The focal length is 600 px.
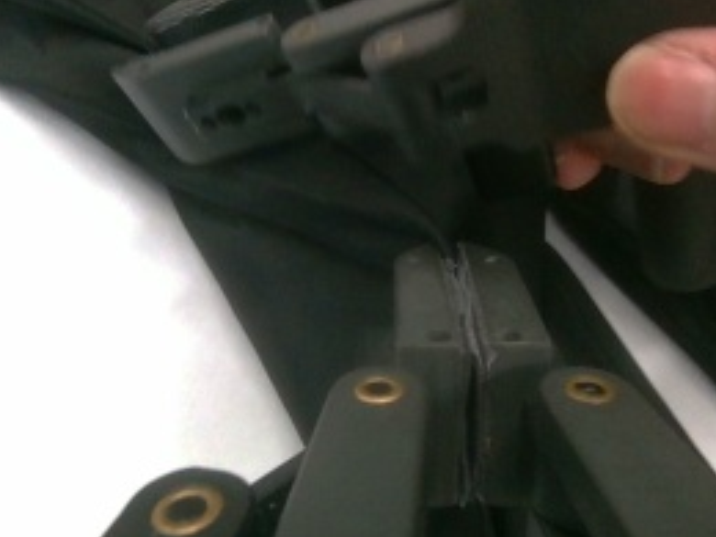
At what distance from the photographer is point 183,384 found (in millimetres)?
140

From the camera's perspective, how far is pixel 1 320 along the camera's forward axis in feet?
0.45

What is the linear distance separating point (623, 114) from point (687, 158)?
1.2cm

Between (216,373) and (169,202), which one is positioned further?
(169,202)

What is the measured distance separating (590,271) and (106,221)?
0.478ft

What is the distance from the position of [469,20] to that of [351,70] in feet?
0.07

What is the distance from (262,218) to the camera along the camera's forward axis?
149mm

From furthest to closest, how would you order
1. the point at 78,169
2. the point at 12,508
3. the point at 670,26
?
the point at 78,169, the point at 12,508, the point at 670,26

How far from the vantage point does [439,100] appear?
102 mm

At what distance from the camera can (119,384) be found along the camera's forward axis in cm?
13.7

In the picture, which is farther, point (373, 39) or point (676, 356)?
point (676, 356)

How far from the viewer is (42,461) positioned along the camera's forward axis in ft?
0.41

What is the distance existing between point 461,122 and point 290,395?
0.07 metres

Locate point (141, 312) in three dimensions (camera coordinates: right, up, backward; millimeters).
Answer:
(-52, -11, -146)

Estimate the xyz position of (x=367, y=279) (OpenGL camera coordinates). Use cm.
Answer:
(0.2, -0.3, -14.0)

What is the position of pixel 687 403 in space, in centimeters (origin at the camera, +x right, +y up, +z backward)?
(9.9, -4.1, -17.4)

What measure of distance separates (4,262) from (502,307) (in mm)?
120

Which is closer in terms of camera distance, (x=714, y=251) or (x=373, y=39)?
(x=373, y=39)

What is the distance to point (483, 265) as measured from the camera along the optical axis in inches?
3.84

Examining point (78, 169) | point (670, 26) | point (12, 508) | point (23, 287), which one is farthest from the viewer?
point (78, 169)

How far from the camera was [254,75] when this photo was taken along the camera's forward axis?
0.12 m

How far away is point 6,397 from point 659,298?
0.18 meters

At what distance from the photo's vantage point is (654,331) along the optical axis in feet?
0.61
